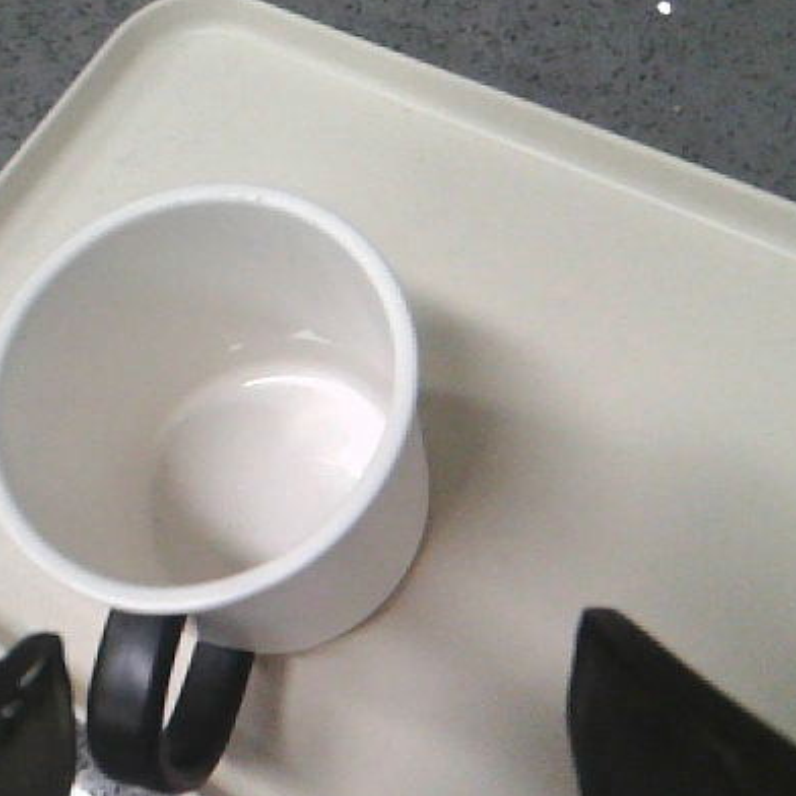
Sorting the handle and the mug by pixel row counted from the top, smallest first, which ends up first in the list: the handle or the mug? the mug
If the camera fired its flash, would the handle catch less of that light than the mug? no
